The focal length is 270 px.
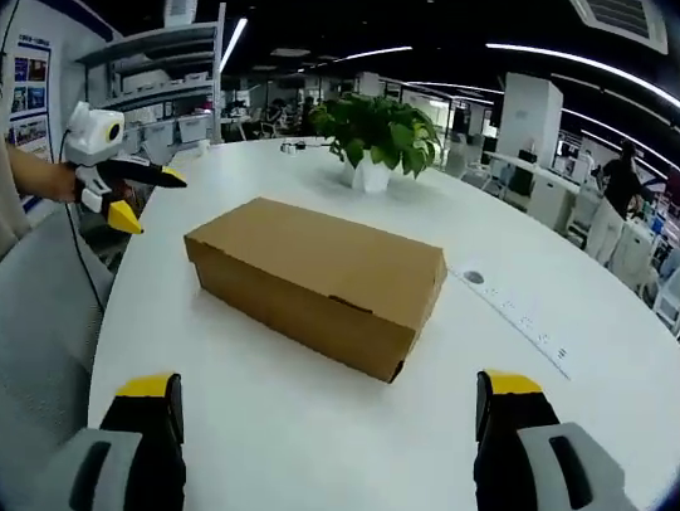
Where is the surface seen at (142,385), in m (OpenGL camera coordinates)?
(-0.080, -0.053, -0.076)

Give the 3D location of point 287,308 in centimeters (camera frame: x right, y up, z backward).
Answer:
(-5.4, -5.5, -26.4)

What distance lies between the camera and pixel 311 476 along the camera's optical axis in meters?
0.162

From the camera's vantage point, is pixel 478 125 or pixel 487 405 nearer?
pixel 487 405

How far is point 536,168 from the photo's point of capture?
8.185 feet

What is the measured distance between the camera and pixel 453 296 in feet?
1.249

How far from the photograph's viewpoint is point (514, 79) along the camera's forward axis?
353.5 centimetres

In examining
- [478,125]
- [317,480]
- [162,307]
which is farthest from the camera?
[478,125]

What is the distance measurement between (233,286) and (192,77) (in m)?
3.675

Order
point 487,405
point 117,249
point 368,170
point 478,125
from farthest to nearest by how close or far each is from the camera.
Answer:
point 478,125, point 117,249, point 368,170, point 487,405

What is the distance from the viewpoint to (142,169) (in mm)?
280

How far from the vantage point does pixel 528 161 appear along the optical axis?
3.880 m

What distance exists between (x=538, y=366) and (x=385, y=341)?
245 mm

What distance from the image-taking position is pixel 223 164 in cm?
100.0

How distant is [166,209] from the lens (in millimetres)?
586

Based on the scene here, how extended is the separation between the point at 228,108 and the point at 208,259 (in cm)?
646.8

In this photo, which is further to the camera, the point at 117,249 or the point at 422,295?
the point at 117,249

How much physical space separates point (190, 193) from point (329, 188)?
0.425 meters

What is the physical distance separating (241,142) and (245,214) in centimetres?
142.8

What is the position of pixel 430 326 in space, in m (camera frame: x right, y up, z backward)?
(0.120, -0.093, -0.326)

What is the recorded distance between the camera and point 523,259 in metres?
0.498

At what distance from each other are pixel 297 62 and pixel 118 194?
700.9cm

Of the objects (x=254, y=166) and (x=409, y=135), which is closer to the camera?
(x=409, y=135)
